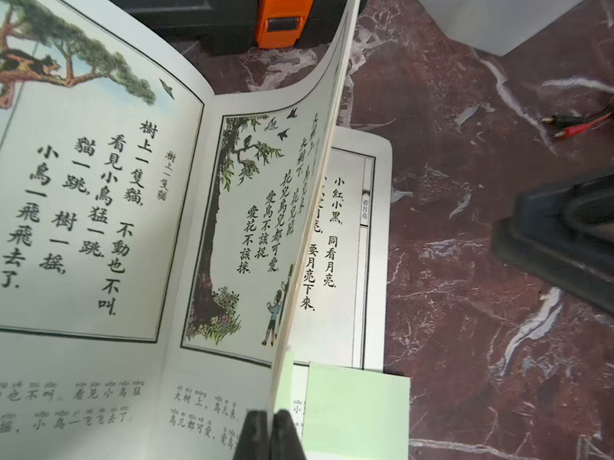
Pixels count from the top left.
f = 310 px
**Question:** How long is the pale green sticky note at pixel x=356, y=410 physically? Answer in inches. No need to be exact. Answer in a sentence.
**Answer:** Based on the photo, the length of the pale green sticky note at pixel x=356, y=410 is estimated at 3 inches.

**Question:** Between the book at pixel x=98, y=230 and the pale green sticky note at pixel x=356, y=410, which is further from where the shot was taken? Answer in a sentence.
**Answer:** Ranking the pale green sticky note at pixel x=356, y=410 and the book at pixel x=98, y=230 by depth, the farther comes out as the pale green sticky note.

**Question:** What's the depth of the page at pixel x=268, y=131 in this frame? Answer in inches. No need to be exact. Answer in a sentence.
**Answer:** The estimated depth of the page at pixel x=268, y=131 from the camera is 8 inches.

